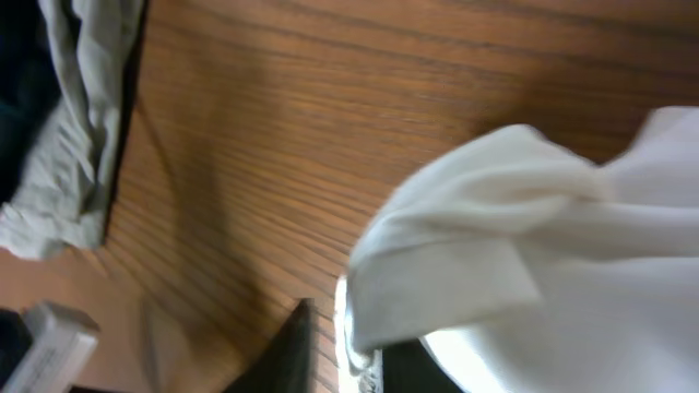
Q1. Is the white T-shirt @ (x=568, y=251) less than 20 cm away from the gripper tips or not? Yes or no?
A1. Yes.

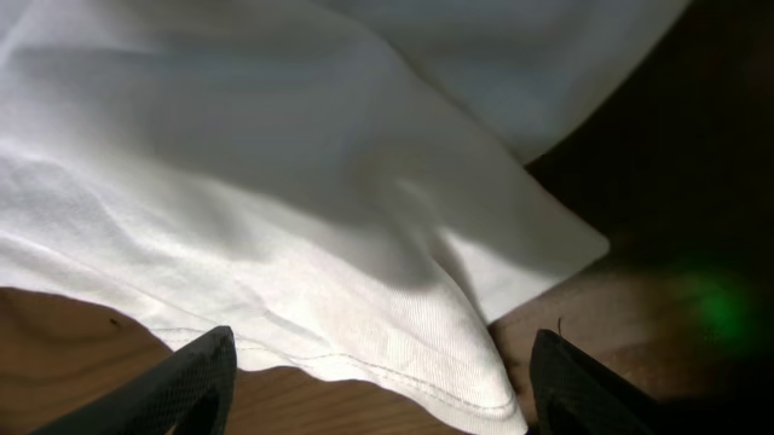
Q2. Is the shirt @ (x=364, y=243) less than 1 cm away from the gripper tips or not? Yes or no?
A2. No.

